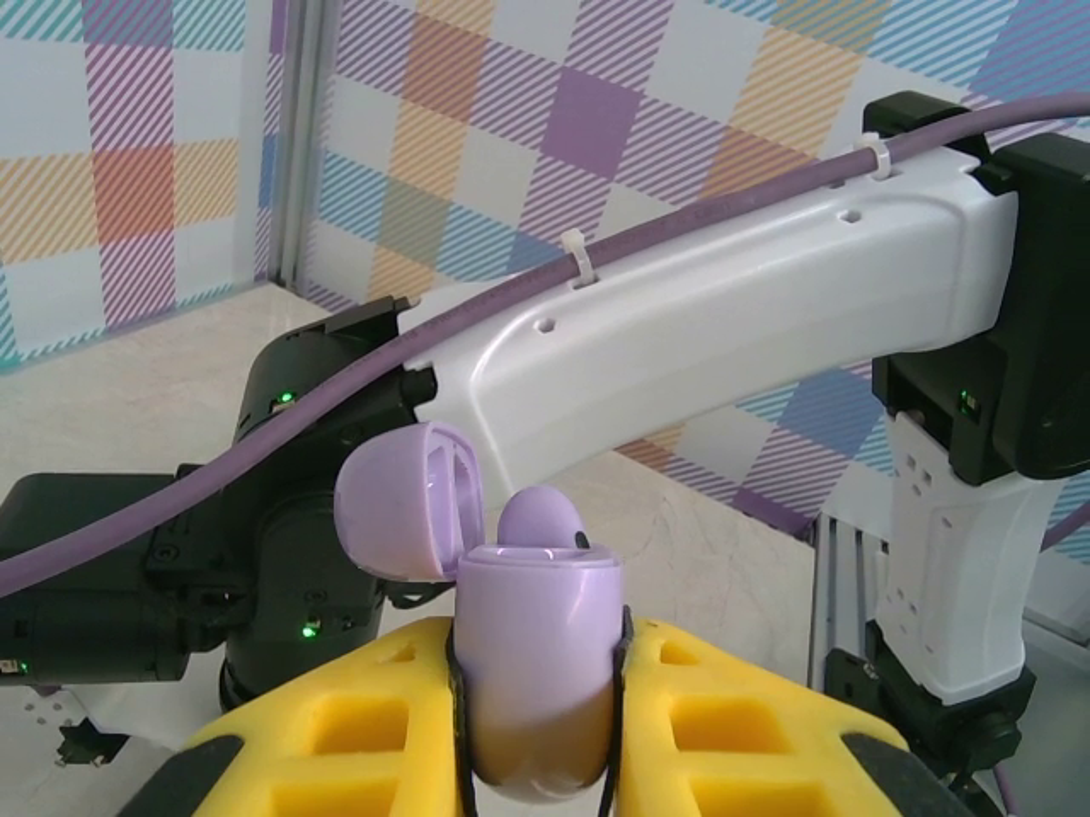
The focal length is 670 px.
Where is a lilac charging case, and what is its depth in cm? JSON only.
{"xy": [539, 603], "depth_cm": 7.2}
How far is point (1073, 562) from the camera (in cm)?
65.5
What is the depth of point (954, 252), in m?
0.193
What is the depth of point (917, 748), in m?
0.415
